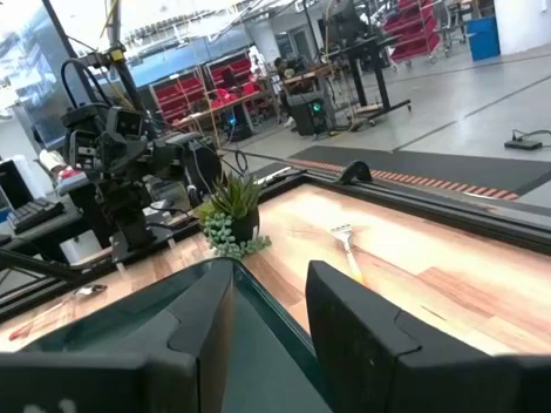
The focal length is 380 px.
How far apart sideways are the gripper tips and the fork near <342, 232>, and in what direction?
Right: 5.2 inches.

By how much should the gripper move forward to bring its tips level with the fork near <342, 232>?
About 14.0 inches.

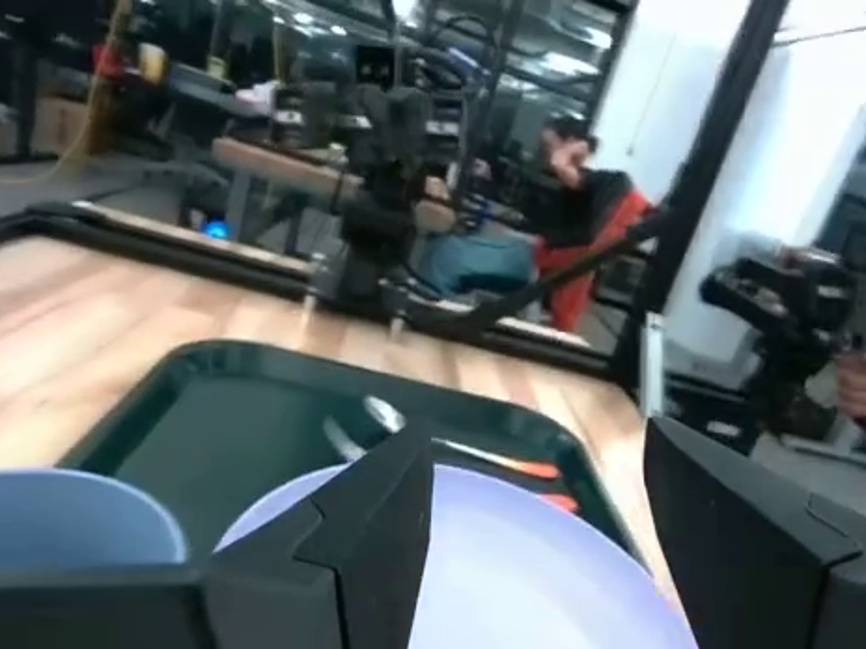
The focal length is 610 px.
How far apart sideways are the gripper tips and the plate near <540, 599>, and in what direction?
Right: 0.9 inches.

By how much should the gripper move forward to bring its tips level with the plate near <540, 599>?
About 7.4 inches.

